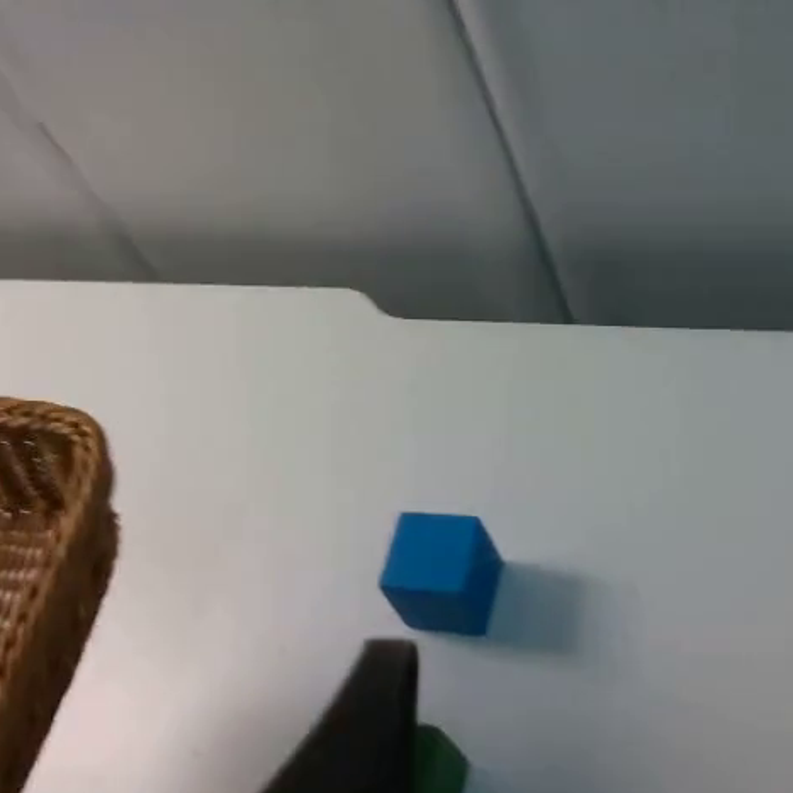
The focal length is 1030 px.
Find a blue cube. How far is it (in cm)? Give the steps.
Position in the image: (438, 573)
Edge pixels: (433, 632), (450, 514)
Size in pixels = sqrt((450 - 433)**2 + (632 - 514)**2) = 119 px
True size ~ 7.2 cm
Depth = focal length * true size / size in pixels = 1030 * 7.2 / 119 = 62.3 cm
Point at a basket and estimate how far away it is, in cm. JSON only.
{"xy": [0, 562], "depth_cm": 51.9}
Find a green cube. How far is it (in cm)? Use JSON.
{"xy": [444, 770], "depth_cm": 52.4}
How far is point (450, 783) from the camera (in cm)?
53.3
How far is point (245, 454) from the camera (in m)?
0.748
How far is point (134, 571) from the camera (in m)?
0.710
